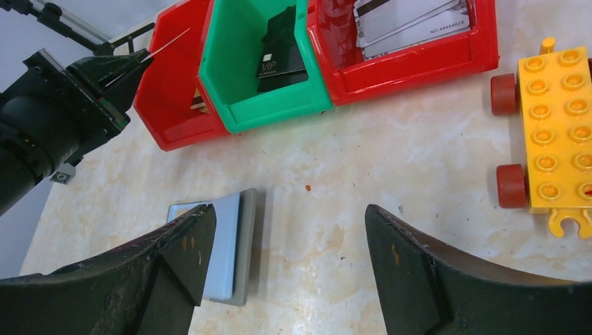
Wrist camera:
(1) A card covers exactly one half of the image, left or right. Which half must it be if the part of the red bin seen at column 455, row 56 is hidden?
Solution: right
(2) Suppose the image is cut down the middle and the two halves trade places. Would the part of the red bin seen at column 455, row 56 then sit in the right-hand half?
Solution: no
